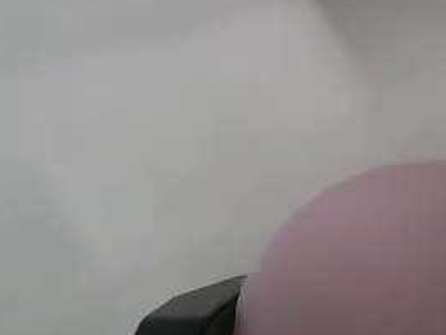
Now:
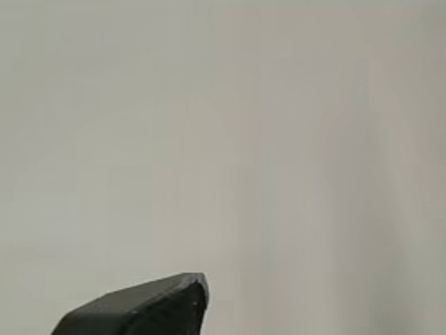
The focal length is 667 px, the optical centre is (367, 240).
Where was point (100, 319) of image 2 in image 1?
on the gripper
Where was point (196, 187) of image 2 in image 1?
out of view
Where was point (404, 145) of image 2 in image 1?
out of view
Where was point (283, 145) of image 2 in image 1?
out of view
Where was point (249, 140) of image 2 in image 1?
out of view
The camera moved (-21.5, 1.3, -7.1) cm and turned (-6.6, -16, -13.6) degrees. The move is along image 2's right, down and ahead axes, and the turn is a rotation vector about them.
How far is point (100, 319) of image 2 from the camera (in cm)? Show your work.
Match in image 1: it moves with the camera, so can't triangulate
Estimated depth: about 7.3 cm
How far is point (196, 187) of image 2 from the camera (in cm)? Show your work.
Match in image 1: out of view, so can't triangulate
Estimated depth: about 21.4 cm
